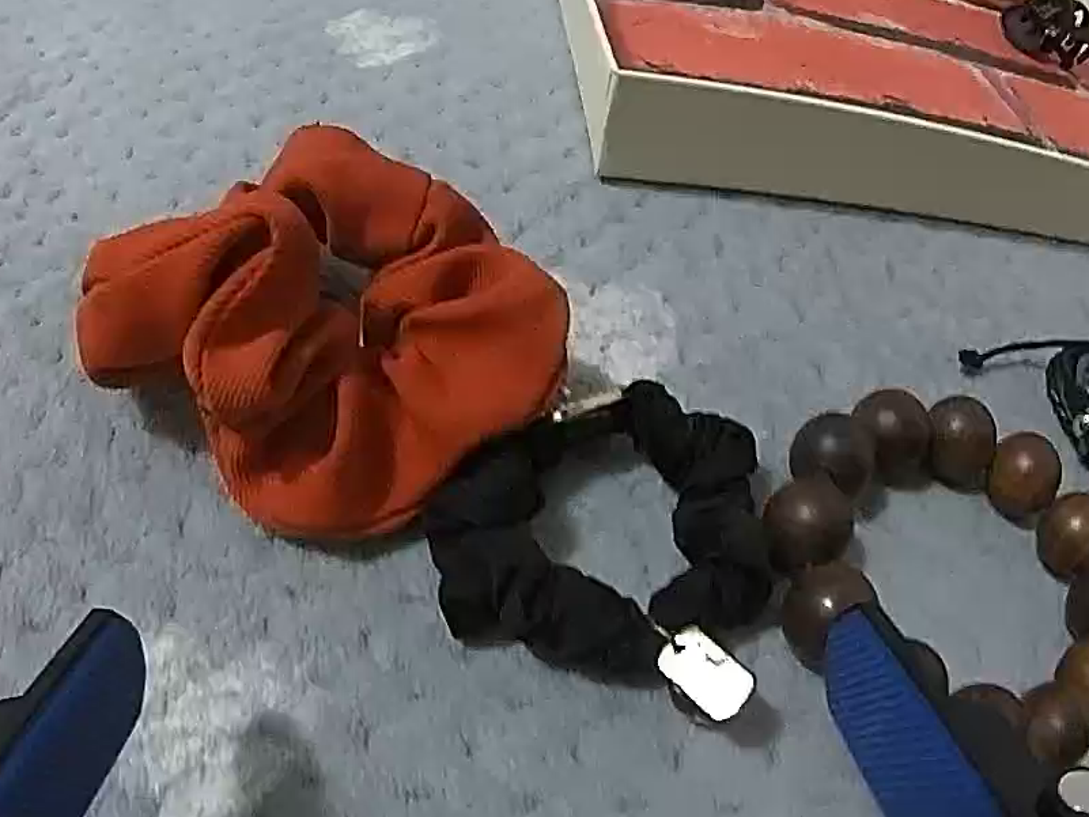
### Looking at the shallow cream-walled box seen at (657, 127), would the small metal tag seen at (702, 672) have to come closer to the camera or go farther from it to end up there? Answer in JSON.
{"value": "farther"}

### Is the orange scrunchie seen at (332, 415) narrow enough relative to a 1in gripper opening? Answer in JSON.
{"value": false}

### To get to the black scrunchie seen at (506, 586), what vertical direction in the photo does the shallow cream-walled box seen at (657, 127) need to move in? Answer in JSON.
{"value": "down"}

